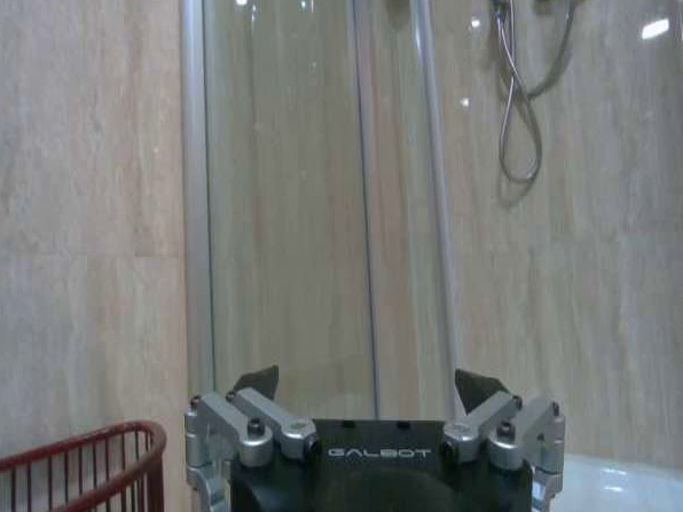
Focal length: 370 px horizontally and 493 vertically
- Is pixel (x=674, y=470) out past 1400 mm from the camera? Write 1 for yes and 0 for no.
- 0
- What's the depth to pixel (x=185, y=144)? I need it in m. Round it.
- Looks like 0.71 m.
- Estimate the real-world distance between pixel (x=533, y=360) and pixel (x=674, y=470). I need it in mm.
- The distance is about 339 mm.
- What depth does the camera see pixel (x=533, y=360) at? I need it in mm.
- 1064 mm, roughly.
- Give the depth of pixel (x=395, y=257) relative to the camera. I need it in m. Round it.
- Close to 1.24 m.
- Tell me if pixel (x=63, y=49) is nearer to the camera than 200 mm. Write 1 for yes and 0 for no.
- 0
